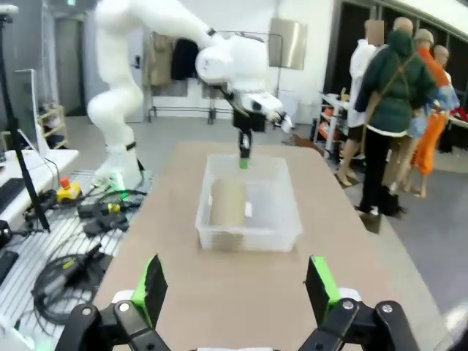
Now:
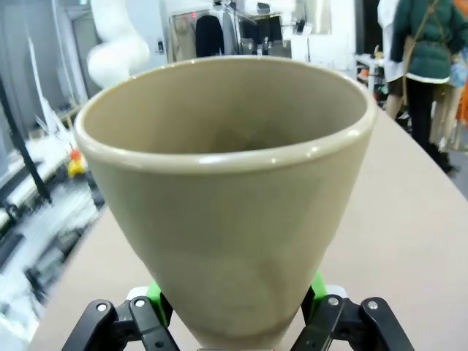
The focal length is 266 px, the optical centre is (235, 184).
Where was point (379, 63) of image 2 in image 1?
[344, 106]
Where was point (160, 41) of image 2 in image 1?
[138, 56]
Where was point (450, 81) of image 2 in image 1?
[408, 133]
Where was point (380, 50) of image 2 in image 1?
[347, 94]
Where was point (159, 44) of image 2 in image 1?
[136, 59]
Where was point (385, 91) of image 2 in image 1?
[346, 133]
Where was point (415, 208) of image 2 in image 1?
[346, 271]
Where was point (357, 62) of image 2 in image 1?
[323, 100]
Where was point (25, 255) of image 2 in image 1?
[24, 276]
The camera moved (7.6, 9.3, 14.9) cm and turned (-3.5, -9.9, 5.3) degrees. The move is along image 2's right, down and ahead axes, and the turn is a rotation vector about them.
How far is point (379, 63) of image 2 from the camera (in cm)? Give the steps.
In image 1: (344, 106)
Lens distortion: too large to triangulate
Depth by eye ≈ 220.4 cm
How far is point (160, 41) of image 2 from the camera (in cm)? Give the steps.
In image 1: (138, 56)
Lens distortion: too large to triangulate
Depth by eye ≈ 328.0 cm
